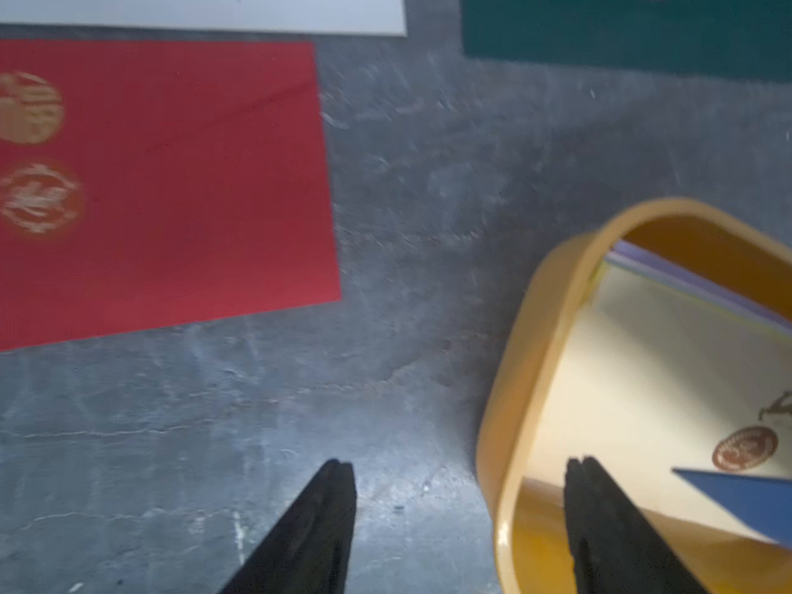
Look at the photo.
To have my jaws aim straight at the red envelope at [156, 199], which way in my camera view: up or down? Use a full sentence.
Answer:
To aim directly at the red envelope at [156, 199], the end effector must shift, in its own camera frame, up.
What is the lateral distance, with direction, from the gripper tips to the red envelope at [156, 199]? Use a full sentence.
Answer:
Centering the tool tip on the red envelope at [156, 199] calls for a sideways translation of 12.3 cm left.
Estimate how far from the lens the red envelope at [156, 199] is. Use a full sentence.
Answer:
The distance from the camera to the red envelope at [156, 199] comes out to 17.1 cm.
